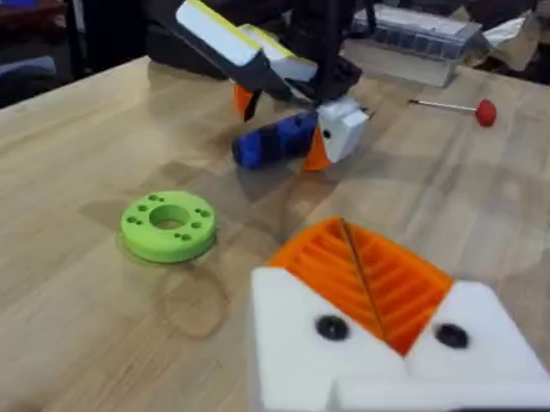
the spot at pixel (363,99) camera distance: 29.2 inches
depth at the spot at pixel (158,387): 11.9 inches
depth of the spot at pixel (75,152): 21.0 inches
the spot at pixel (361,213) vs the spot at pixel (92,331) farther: The spot at pixel (361,213)
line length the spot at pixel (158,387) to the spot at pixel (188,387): 0.8 inches
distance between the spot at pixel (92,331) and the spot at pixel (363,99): 22.0 inches
